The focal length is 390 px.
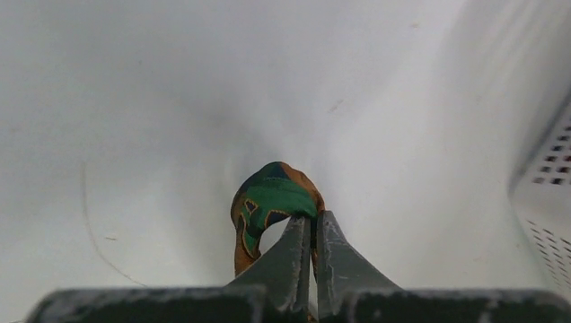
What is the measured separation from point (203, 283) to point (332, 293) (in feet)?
0.36

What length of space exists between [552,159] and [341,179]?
0.583 ft

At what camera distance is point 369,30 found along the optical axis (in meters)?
0.19

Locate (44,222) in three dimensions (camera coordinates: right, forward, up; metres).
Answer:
(-0.080, 0.135, -0.021)

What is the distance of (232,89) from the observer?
160mm

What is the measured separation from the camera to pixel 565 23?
28.5cm

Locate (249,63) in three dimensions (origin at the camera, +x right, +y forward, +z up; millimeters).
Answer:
(-15, 162, 40)

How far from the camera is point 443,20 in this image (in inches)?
8.46

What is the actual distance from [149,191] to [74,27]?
0.06m

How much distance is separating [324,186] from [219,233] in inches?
2.22

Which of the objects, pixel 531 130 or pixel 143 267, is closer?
pixel 143 267

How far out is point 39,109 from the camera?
13.0cm

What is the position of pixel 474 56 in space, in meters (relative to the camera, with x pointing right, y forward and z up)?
(0.119, 0.235, 0.066)

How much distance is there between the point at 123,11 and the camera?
0.14 meters

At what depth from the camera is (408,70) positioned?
20.7 centimetres

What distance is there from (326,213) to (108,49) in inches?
3.65

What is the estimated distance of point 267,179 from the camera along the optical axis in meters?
0.15

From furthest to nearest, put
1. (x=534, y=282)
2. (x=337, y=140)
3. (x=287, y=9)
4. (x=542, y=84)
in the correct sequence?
(x=534, y=282) → (x=542, y=84) → (x=337, y=140) → (x=287, y=9)

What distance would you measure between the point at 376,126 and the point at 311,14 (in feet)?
0.22

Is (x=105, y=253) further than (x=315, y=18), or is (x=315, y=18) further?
(x=315, y=18)

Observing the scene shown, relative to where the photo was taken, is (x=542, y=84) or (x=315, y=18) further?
(x=542, y=84)

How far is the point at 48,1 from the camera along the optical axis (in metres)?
0.13

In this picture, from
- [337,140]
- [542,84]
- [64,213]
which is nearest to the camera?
[64,213]
